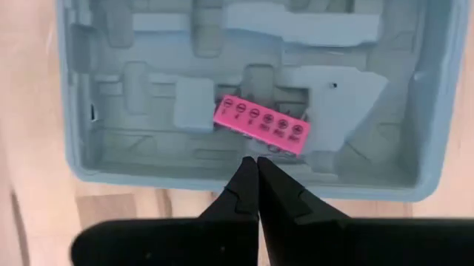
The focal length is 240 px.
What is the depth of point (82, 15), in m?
0.128
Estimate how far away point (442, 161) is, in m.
0.129
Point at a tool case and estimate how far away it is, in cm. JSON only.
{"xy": [252, 103], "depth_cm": 12.9}
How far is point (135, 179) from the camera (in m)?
0.133
